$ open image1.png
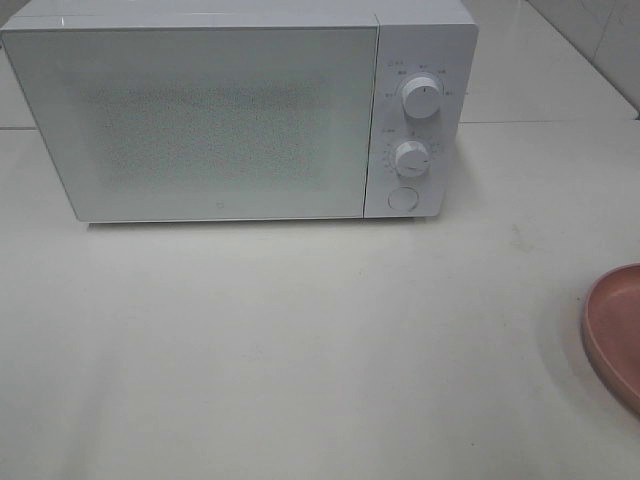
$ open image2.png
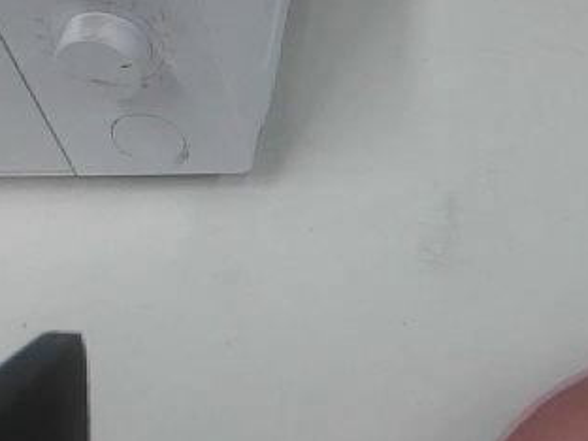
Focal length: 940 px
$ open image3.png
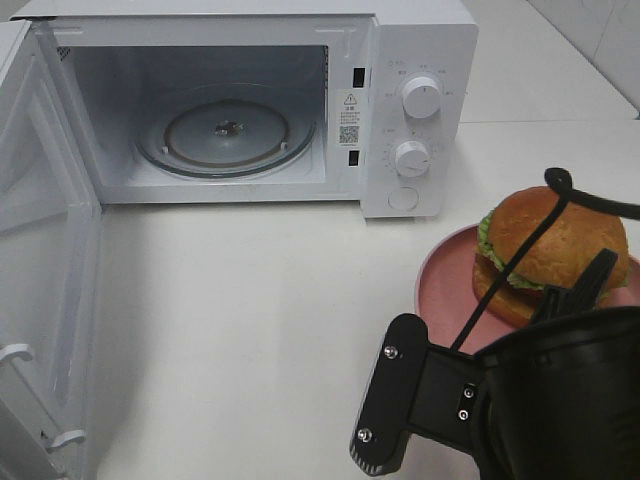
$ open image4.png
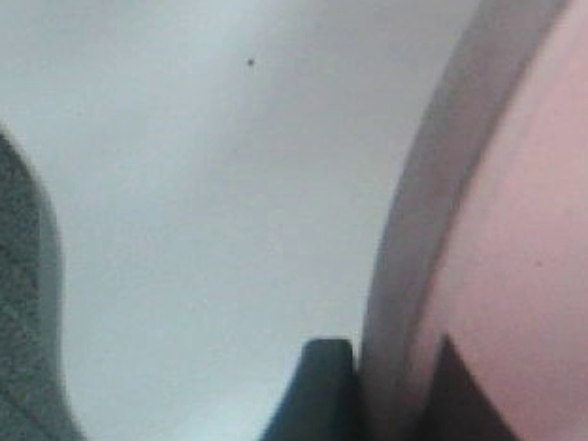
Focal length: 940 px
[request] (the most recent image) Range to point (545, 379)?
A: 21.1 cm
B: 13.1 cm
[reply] B
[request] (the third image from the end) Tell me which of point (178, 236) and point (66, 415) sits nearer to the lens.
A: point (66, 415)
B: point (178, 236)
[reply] A
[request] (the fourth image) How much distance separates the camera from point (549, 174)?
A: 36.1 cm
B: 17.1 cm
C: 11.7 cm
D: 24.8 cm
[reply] C
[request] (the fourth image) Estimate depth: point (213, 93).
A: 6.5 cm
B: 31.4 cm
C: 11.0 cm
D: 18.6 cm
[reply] D
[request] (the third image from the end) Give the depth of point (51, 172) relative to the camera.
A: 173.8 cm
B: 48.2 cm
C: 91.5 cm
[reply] B
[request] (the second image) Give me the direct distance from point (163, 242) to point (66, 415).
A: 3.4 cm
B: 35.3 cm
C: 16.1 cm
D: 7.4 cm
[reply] B
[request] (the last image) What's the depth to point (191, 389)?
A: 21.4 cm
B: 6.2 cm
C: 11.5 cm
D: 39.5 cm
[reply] A
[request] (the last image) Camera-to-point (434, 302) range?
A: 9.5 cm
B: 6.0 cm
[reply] A
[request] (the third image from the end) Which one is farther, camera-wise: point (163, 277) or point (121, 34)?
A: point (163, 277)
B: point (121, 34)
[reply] A
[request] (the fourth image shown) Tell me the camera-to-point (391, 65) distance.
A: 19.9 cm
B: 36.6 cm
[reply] A
